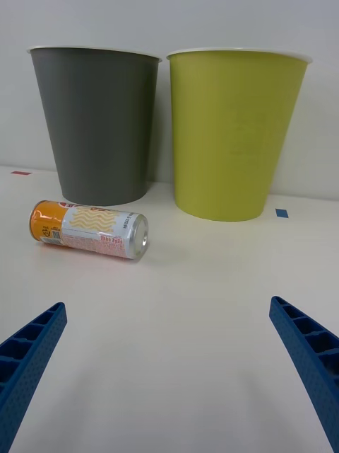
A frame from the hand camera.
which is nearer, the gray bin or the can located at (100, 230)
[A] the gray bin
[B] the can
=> B
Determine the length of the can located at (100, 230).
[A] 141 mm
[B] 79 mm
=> A
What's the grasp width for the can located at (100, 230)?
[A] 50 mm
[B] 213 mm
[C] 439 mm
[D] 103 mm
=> A
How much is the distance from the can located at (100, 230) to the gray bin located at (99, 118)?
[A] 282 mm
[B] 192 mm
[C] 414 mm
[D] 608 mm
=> B
